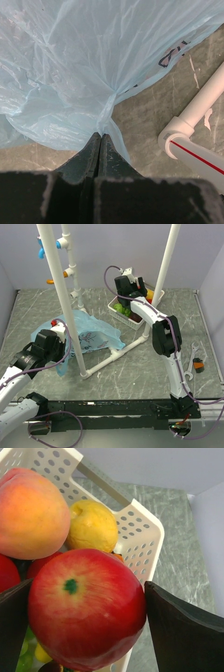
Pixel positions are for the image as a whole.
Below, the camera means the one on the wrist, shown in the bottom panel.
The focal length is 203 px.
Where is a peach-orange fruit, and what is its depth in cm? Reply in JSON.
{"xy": [25, 513], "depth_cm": 14.5}
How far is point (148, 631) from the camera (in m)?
0.338
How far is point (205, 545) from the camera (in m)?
0.503
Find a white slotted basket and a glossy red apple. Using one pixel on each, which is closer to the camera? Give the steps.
White slotted basket: pixel (146, 522), depth ≈ 27.7 cm
Glossy red apple: pixel (86, 611), depth ≈ 9.9 cm
Comparison: 9.9 < 27.7
Closer: glossy red apple
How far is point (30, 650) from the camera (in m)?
0.191
